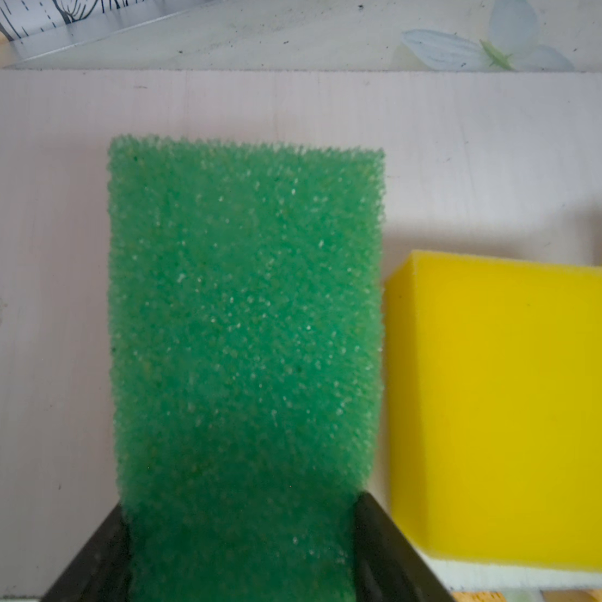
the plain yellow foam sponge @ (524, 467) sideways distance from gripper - 8 cm right.
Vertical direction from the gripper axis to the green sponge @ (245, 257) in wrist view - Up.
